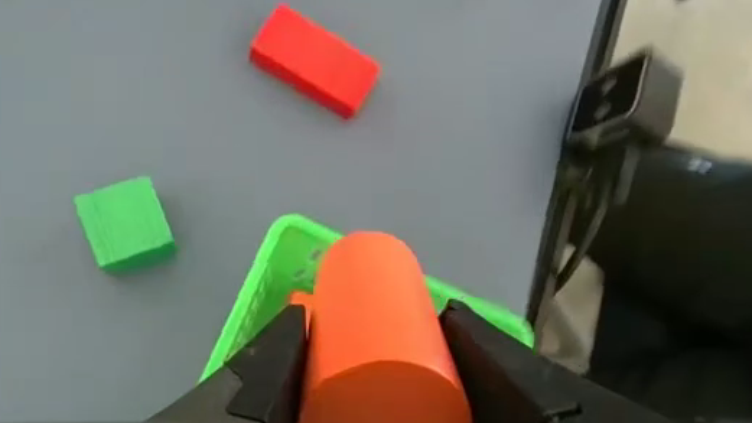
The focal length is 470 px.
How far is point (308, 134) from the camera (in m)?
0.26
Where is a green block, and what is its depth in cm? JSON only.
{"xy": [120, 214], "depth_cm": 19.7}
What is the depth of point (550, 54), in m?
0.31
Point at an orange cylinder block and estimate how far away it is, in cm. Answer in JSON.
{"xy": [384, 416], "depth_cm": 8.2}
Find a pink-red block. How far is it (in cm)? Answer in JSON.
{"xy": [300, 52], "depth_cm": 24.6}
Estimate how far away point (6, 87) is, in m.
0.22
